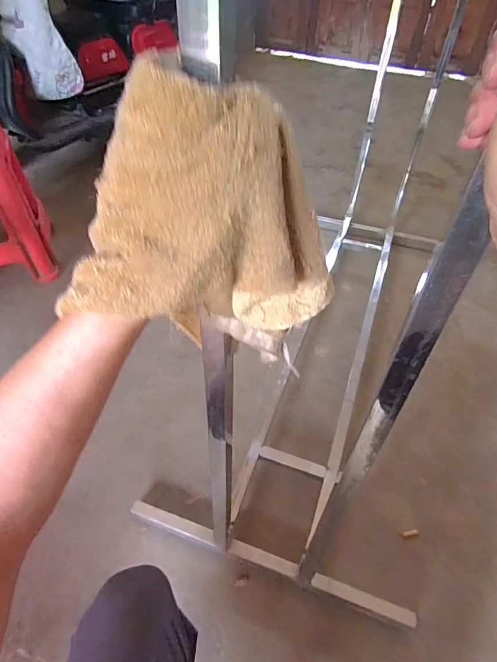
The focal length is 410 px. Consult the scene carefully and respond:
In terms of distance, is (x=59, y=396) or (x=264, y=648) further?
(x=264, y=648)

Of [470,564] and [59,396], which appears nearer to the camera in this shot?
[59,396]

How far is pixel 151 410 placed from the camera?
3.359ft

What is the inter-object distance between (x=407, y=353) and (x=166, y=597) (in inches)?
18.71

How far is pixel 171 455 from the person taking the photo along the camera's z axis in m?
0.996

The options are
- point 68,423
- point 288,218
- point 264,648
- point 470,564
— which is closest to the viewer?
point 68,423

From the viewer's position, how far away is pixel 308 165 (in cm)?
221.3

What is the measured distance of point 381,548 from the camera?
2.811 ft

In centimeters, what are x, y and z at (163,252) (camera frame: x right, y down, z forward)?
(-5.0, -4.6, 23.9)

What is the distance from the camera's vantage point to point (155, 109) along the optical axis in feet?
0.738

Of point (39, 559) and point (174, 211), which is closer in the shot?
point (174, 211)

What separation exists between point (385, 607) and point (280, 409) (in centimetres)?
46.1

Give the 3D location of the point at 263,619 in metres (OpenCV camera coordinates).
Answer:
(0.029, 0.548, 0.776)

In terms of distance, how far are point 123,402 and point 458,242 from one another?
894mm

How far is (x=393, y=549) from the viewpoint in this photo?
0.861 metres

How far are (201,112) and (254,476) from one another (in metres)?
0.820

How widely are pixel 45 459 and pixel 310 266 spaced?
227 mm

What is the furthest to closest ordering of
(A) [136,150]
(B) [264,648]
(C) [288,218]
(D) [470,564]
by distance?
(D) [470,564] > (B) [264,648] > (C) [288,218] > (A) [136,150]

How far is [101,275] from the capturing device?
0.805 feet

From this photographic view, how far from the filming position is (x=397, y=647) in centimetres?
75.9

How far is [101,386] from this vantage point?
27.0 centimetres

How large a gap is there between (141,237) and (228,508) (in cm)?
59.0

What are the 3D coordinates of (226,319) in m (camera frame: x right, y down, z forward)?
(-0.019, -0.010, 0.369)
